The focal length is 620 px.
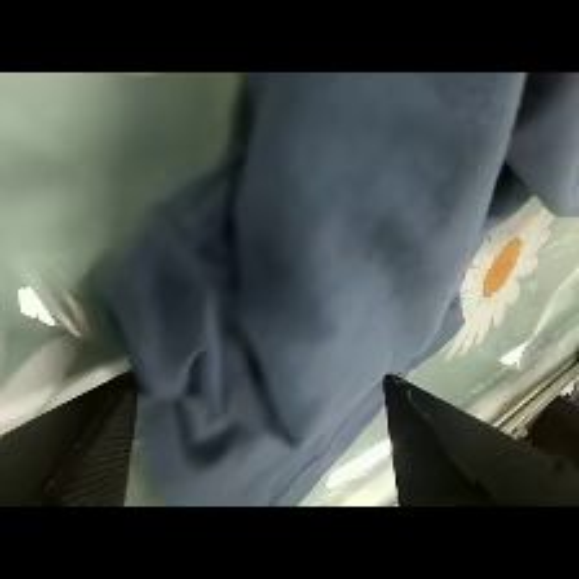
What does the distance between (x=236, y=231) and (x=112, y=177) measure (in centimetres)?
4.9

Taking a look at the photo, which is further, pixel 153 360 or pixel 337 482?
pixel 337 482

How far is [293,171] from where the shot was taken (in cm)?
19.1

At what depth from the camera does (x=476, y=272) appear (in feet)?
1.133

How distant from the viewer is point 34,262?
146mm

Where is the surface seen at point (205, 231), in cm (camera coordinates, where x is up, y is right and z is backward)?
(2.0, -1.9, -18.0)

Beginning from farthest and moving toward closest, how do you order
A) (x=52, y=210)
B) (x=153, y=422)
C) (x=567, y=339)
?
(x=567, y=339)
(x=153, y=422)
(x=52, y=210)

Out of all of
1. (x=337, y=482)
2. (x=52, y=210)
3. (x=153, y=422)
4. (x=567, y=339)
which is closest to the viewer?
(x=52, y=210)

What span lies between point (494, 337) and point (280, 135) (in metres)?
0.297

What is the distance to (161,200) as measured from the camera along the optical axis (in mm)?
164

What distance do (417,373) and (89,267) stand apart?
0.792ft

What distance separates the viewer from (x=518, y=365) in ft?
1.654

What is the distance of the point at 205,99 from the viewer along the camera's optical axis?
159 mm

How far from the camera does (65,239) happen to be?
0.488 ft

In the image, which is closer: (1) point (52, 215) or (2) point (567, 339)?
(1) point (52, 215)

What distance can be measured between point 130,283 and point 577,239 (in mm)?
391

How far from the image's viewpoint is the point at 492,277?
0.368 m

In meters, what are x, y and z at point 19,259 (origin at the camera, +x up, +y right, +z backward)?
(0.009, -0.057, -0.142)

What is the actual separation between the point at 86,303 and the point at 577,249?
0.417 metres

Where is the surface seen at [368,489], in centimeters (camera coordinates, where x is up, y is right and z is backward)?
(-12.0, 6.2, -39.1)

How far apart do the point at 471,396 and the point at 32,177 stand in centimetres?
38.6

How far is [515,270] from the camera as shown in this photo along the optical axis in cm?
39.1

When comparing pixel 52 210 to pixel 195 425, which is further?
pixel 195 425
